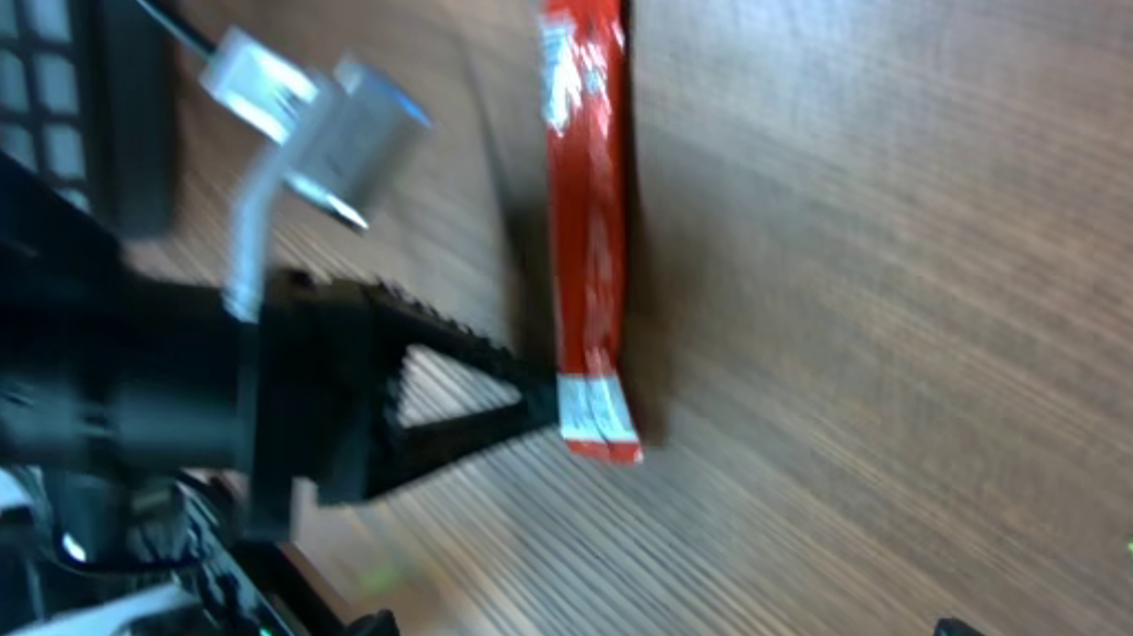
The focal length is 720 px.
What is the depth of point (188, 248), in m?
0.445
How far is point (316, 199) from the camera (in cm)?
20.3
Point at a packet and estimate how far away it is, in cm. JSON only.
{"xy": [584, 34], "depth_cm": 22.1}
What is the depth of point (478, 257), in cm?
28.2
